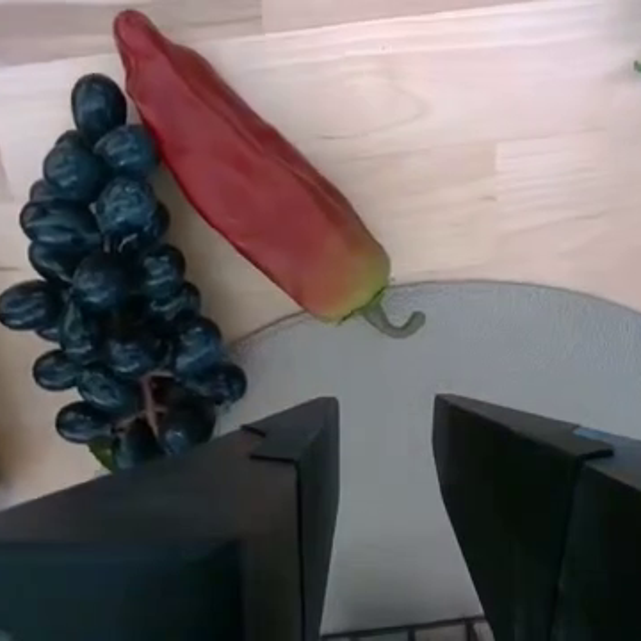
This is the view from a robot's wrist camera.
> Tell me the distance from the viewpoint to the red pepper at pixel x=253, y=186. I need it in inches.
7.7 in
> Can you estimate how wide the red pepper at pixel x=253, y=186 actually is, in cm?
4.0 cm
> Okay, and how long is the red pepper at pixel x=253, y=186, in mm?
146 mm
